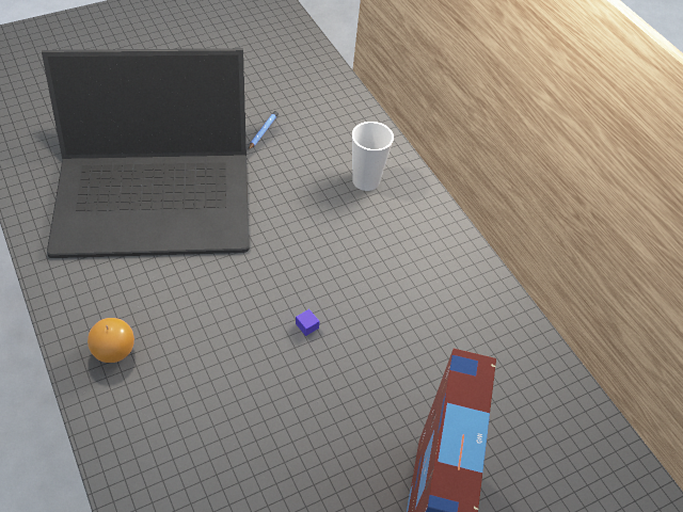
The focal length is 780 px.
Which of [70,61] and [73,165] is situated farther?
[73,165]

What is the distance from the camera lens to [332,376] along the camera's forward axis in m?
1.20

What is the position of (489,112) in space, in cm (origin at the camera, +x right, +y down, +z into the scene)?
(33.0, -32.1, 174.9)

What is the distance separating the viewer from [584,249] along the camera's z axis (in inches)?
63.24

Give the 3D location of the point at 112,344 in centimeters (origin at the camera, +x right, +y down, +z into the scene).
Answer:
(-34.0, 13.1, 113.9)

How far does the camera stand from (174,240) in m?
1.32

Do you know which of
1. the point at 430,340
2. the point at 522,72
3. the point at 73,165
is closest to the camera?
the point at 430,340

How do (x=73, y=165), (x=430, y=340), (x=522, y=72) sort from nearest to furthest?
(x=430, y=340) < (x=73, y=165) < (x=522, y=72)

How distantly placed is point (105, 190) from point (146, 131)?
0.13m

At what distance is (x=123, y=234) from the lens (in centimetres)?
132.2

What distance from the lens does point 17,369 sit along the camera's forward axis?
1914 millimetres

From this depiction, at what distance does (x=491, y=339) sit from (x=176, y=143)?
0.67m

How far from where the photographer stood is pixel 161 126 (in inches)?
55.20

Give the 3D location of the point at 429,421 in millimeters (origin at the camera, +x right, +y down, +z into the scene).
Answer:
(117, 220, 1035)

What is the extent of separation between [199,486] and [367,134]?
26.83 inches

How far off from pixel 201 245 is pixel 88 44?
0.62m

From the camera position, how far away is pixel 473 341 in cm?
125.8

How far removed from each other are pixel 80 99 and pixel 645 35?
0.96 m

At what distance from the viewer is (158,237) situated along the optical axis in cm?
132.4

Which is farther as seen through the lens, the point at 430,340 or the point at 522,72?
the point at 522,72

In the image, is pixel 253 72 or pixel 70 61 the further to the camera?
pixel 253 72

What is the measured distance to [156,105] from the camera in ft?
4.51

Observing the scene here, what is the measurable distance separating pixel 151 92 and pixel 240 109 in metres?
0.16
